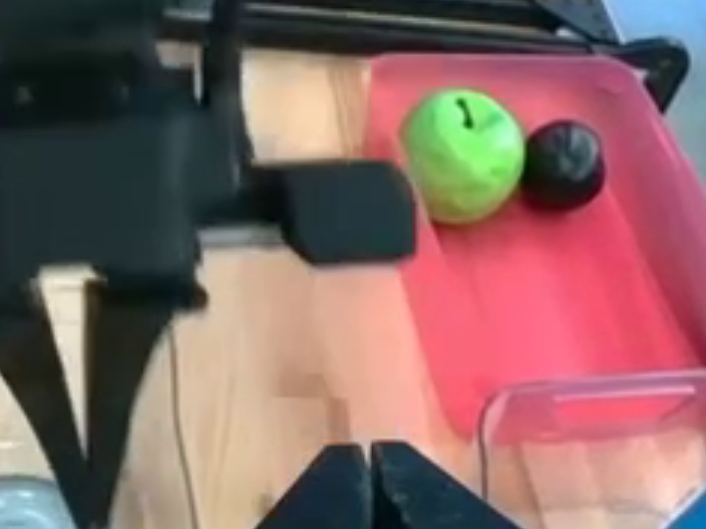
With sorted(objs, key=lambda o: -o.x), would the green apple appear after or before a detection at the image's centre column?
Before

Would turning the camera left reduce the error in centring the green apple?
No

